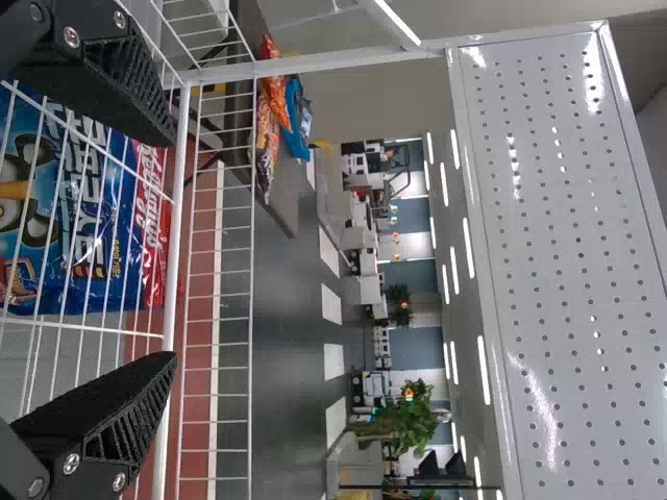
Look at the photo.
pixel <15, 169> or pixel <148, 173> nearer camera = pixel <15, 169>
depth to pixel <384, 85> (metres) = 2.125
range pixel <148, 173> to pixel <649, 438> (metres) = 0.569
